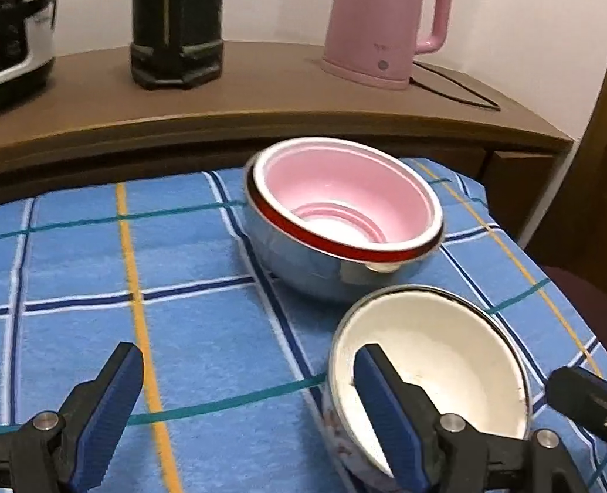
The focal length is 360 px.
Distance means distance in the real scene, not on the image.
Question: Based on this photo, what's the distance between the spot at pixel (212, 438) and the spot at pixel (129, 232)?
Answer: ~15.7 centimetres

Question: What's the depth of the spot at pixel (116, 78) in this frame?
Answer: ~36.9 centimetres

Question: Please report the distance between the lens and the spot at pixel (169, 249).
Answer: ~23.2 centimetres

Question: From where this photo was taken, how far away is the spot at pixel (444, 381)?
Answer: ~17.6 centimetres

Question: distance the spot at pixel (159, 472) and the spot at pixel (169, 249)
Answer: ~14.7 centimetres

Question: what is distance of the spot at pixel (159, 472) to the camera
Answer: ~12.9 centimetres

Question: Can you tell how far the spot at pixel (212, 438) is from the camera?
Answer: ~14.9 centimetres

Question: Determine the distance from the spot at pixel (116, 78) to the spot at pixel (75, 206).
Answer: ~22.3 centimetres

